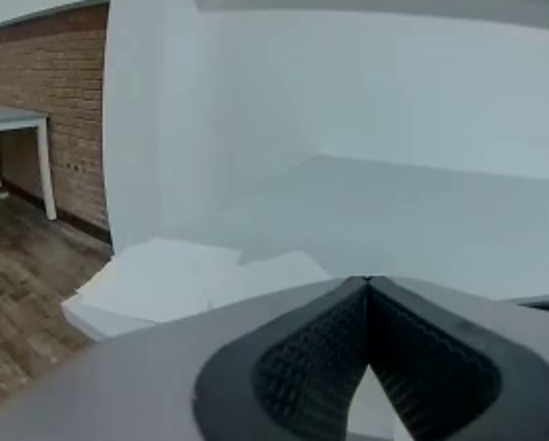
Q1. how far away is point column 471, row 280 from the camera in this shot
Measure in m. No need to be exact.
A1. 0.41 m

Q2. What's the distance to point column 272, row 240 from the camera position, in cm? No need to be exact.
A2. 55 cm

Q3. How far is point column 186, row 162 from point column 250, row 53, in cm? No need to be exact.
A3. 57 cm

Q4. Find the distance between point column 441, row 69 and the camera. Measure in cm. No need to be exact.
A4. 86 cm

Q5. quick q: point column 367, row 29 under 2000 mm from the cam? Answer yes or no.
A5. Yes

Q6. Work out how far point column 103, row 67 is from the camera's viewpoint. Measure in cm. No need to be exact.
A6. 159 cm

